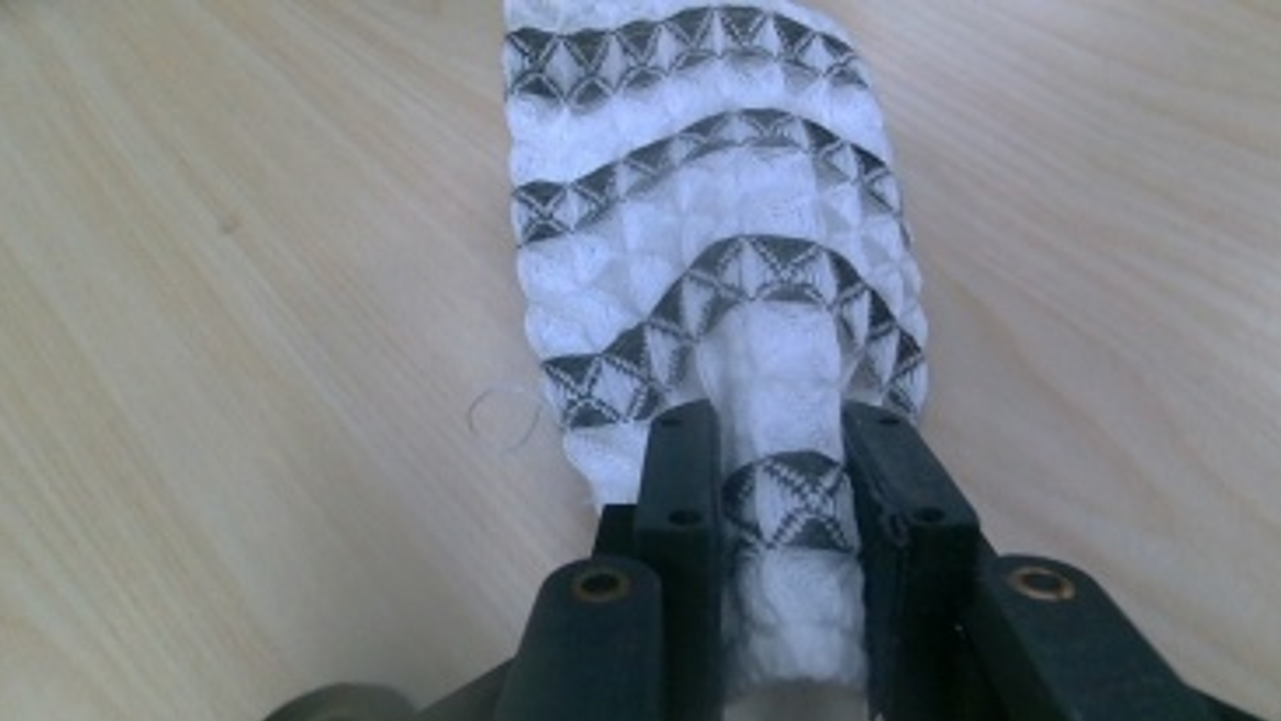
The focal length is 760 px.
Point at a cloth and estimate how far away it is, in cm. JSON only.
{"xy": [719, 271], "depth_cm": 10.7}
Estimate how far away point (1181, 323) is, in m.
0.164
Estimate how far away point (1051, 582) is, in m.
0.072
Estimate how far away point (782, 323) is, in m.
0.098
